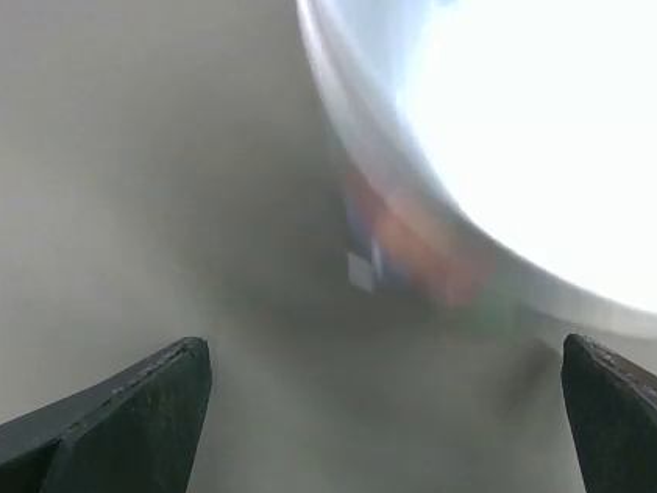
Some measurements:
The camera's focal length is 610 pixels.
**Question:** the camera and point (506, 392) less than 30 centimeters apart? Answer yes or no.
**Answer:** Yes.

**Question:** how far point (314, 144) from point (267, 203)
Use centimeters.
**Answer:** It's about 2.0 centimeters.

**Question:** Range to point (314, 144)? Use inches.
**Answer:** Estimated at 6.3 inches.

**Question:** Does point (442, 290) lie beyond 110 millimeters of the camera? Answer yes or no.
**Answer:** Yes.

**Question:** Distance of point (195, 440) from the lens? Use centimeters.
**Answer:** It's roughly 14.1 centimeters from the lens.

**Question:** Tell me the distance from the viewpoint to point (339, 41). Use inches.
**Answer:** Close to 6.2 inches.

